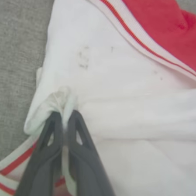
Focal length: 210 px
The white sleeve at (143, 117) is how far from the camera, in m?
0.127 meters
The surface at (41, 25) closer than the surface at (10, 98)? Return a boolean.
false
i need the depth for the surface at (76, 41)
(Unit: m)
0.141 meters
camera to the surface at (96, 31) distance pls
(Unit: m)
0.150 meters
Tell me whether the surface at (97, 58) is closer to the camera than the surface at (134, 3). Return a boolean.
true
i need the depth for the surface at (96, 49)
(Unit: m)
0.146 meters
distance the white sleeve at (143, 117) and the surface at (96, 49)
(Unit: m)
0.055 meters
